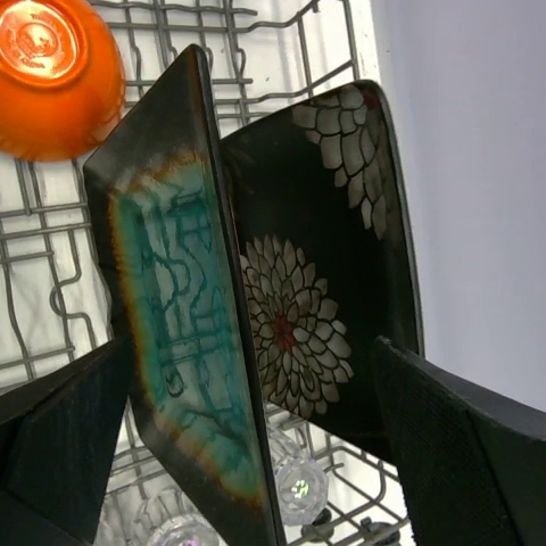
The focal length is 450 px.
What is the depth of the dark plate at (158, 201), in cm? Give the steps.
Physical span ~ 20.9 cm
Edge pixels: (142, 98), (211, 523)
Apparent span = sqrt((211 - 142)**2 + (523 - 98)**2) = 431 px
Depth = focal length * physical span / apparent span = 450 * 20.9 / 431 = 21.8 cm
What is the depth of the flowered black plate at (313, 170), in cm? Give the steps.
Physical span ~ 19.1 cm
Edge pixels: (302, 104), (358, 445)
Apparent span = sqrt((358 - 302)**2 + (445 - 104)**2) = 346 px
Depth = focal length * physical span / apparent span = 450 * 19.1 / 346 = 24.8 cm
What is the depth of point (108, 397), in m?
0.12
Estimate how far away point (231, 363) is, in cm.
17.7
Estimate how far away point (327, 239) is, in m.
0.26
